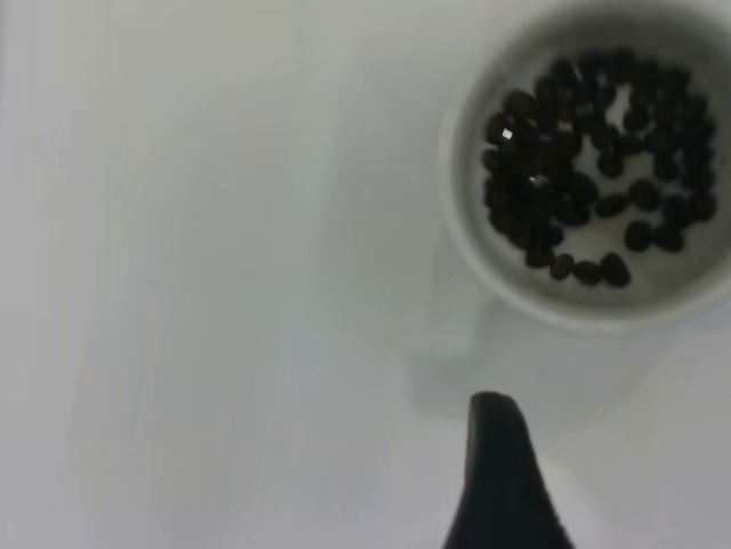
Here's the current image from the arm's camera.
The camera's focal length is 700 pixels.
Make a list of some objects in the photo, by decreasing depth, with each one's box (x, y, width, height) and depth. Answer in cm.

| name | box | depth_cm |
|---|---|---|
| dark coffee bean | [549, 254, 26, 26] | 25.1 |
| dark coffee bean | [548, 225, 16, 22] | 25.0 |
| dark coffee bean | [572, 261, 30, 25] | 24.9 |
| dark coffee bean | [555, 202, 36, 24] | 24.8 |
| dark coffee bean | [569, 172, 30, 35] | 24.6 |
| dark coffee bean | [601, 253, 31, 35] | 24.5 |
| dark coffee bean | [595, 193, 34, 25] | 24.4 |
| dark coffee bean | [597, 152, 27, 26] | 24.3 |
| dark coffee bean | [625, 221, 28, 31] | 24.2 |
| dark coffee bean | [629, 180, 32, 32] | 24.0 |
| dark coffee bean | [653, 224, 32, 29] | 24.0 |
| dark coffee bean | [653, 153, 27, 29] | 23.8 |
| dark coffee bean | [689, 192, 27, 30] | 23.6 |

